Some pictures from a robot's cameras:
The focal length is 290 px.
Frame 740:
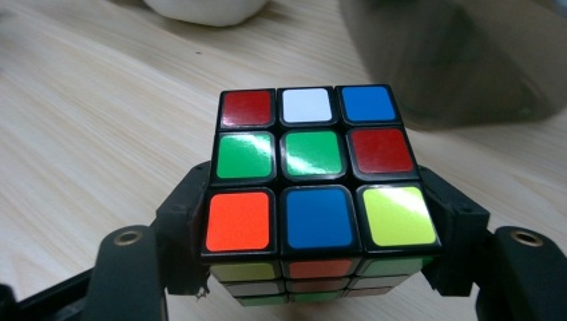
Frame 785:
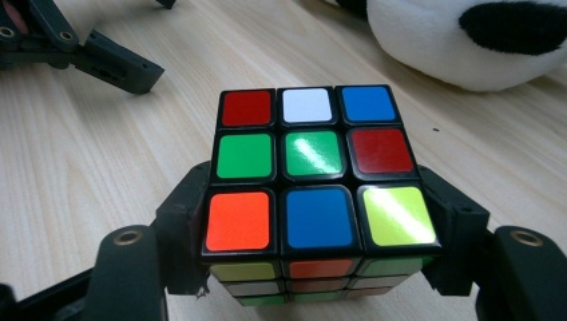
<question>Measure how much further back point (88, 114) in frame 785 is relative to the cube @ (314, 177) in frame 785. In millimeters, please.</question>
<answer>How much farther point (88, 114) in frame 785 is than the cube @ (314, 177) in frame 785 from the camera: 107 millimeters.</answer>
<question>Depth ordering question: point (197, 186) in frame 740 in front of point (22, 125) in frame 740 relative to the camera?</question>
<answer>yes</answer>
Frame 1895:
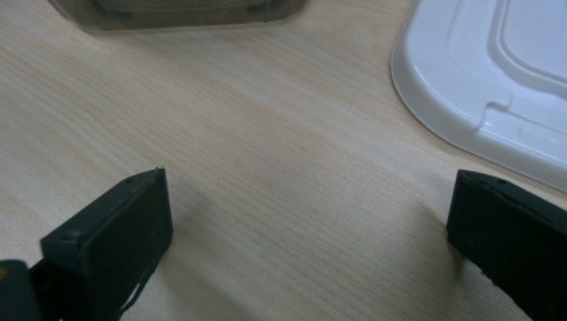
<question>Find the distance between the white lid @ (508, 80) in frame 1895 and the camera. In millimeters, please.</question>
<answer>The white lid @ (508, 80) in frame 1895 has a depth from the camera of 117 millimeters.</answer>
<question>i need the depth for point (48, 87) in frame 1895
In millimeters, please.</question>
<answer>From the lens, point (48, 87) in frame 1895 is about 125 millimeters away.</answer>
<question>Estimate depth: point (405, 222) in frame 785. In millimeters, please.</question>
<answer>Point (405, 222) in frame 785 sits 61 millimeters from the camera.</answer>
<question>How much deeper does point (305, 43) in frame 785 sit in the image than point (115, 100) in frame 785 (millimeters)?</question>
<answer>The distance from the camera to point (305, 43) in frame 785 exceeds that to point (115, 100) in frame 785 by 28 millimeters.</answer>
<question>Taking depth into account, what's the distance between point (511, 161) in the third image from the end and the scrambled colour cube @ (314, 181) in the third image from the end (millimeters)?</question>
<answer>Measured in 3D, the distance from point (511, 161) in the third image from the end to the scrambled colour cube @ (314, 181) in the third image from the end is 178 millimeters.</answer>
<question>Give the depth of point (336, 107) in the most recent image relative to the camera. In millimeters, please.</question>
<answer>Along the camera's viewing axis, point (336, 107) in the most recent image is 119 millimeters out.</answer>
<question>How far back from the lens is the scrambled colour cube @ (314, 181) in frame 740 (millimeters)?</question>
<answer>Measured from the camera, the scrambled colour cube @ (314, 181) in frame 740 is 67 millimeters away.</answer>
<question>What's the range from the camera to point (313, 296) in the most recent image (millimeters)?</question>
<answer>The range from the camera to point (313, 296) in the most recent image is 88 millimeters.</answer>
